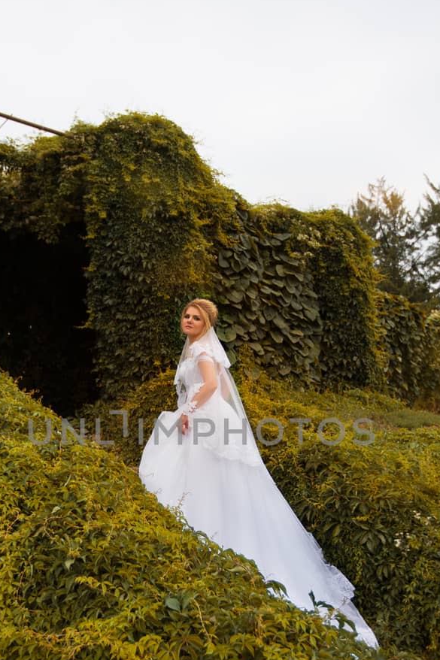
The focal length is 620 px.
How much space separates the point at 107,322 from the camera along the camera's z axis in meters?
8.67

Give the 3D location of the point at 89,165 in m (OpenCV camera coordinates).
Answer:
(-1.78, -2.18, 8.80)

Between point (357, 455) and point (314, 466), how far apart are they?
39cm

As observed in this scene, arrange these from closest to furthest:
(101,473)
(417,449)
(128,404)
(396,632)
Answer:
(101,473)
(396,632)
(417,449)
(128,404)

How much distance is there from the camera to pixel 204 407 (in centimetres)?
524

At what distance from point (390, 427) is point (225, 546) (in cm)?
507

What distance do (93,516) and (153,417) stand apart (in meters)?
5.09

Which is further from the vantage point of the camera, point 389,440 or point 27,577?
point 389,440

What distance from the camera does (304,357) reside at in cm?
976

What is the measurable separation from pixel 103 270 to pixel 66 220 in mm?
1371

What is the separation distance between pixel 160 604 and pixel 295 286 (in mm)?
8016

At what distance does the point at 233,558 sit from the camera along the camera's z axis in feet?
9.03

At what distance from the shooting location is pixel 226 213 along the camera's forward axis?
9050 mm

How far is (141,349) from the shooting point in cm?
840

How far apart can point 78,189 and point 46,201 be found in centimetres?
58

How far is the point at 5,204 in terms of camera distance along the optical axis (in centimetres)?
985

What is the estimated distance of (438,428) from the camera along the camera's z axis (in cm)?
878

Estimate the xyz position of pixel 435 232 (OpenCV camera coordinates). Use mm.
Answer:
(11704, -5093, 35626)

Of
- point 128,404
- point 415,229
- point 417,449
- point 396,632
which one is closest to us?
point 396,632

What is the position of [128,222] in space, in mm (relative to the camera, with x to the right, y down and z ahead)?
(-1230, -1384, 8578)

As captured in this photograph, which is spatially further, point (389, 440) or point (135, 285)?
point (135, 285)

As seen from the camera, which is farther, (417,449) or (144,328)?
(144,328)

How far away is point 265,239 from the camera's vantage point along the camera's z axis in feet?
32.0
